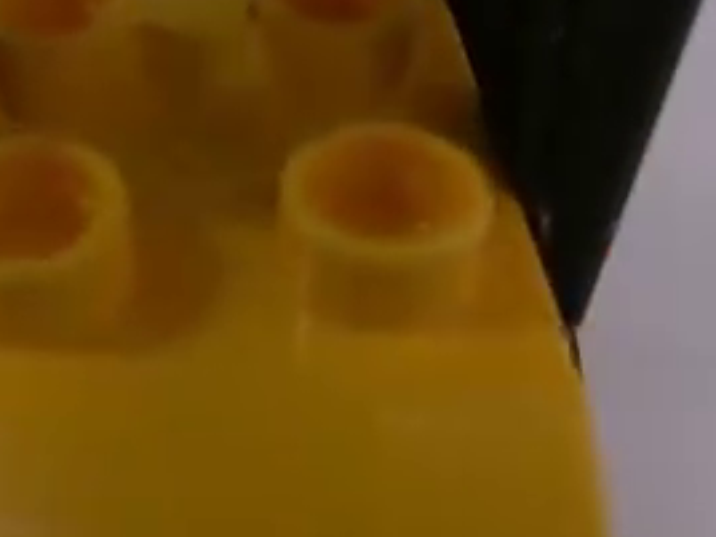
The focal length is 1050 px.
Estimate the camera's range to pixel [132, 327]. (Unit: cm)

5.1 cm

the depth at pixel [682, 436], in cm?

12.7 cm

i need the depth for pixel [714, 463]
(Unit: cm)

12.6 cm

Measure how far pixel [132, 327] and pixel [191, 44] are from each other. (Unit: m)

0.021 m

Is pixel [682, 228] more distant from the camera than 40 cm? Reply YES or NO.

NO

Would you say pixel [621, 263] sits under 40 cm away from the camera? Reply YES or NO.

YES

